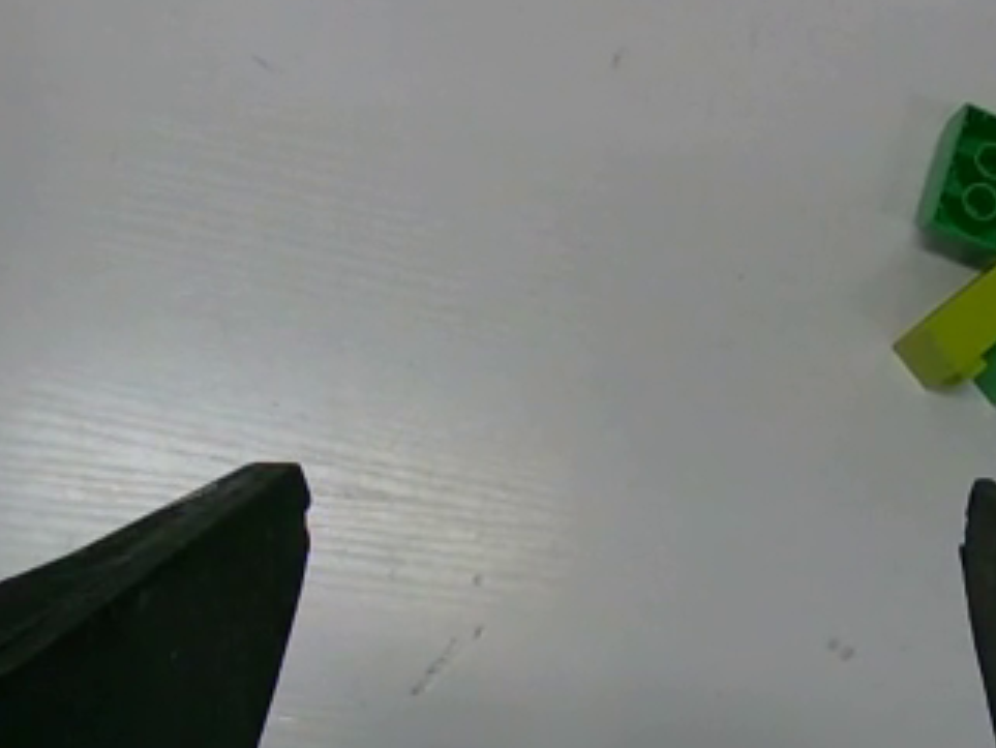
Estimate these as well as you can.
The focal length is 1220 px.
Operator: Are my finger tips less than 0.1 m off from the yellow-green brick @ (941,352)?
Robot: No
